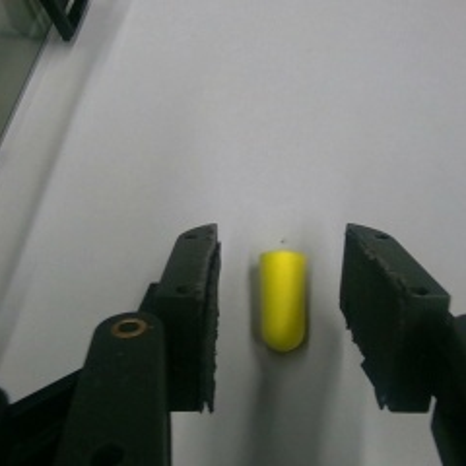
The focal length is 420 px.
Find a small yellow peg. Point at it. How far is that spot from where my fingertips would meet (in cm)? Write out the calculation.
Where the fingertips would meet: at (280, 260), depth ≈ 11.4 cm
Small yellow peg: at (280, 296), depth ≈ 10.8 cm
Ahead = object depth - fingertip depth = 10.8 - 11.4 = -0.6 cm
Right of the fingertips ≈ 0.0 cm
Down from the fingertips ≈ 0.9 cm
Distance = √(ahead² + right² + down²) = √((-0.6)² + 0.0² + 0.9²) = 1.1 cm
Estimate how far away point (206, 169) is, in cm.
13.4
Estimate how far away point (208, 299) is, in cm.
7.9
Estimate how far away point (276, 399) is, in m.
0.109
